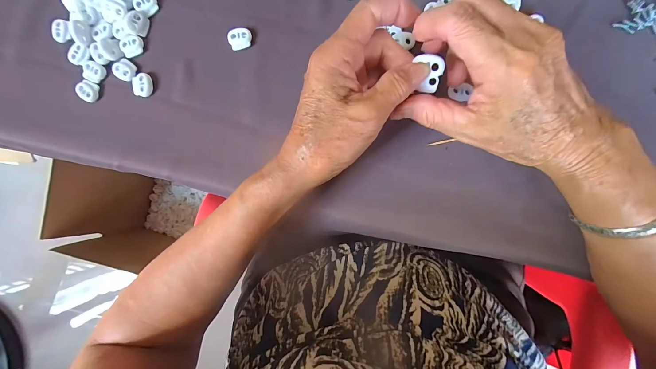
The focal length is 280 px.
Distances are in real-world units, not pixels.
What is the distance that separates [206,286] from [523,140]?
249mm

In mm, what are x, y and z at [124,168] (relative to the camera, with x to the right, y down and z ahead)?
(-203, -16, 283)

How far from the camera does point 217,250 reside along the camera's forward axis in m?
0.213

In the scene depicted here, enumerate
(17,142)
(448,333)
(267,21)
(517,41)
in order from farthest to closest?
(17,142), (267,21), (448,333), (517,41)

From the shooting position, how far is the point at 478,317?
9.92 inches

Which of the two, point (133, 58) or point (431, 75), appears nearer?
point (431, 75)

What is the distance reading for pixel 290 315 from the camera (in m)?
0.261

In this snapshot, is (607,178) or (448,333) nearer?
(607,178)

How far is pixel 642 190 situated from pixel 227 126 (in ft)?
1.038

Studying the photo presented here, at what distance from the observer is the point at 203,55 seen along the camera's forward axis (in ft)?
0.894

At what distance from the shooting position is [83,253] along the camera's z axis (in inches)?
23.99

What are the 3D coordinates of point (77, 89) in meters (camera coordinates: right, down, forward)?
(-0.246, -0.093, 0.278)

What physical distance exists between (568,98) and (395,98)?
100mm

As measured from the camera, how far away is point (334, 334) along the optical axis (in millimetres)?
235

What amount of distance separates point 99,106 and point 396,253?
1.091 ft

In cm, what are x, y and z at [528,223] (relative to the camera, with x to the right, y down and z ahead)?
(17.5, 3.4, 24.7)

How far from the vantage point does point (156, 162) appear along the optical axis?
280 millimetres

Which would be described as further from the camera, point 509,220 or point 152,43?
point 152,43

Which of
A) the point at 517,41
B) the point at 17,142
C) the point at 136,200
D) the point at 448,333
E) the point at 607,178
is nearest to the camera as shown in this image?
the point at 517,41

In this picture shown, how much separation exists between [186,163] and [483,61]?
10.27 inches

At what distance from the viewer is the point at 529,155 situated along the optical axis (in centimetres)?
18.4

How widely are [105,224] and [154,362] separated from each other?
1.903 feet

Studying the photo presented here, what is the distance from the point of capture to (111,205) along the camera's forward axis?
66.9cm
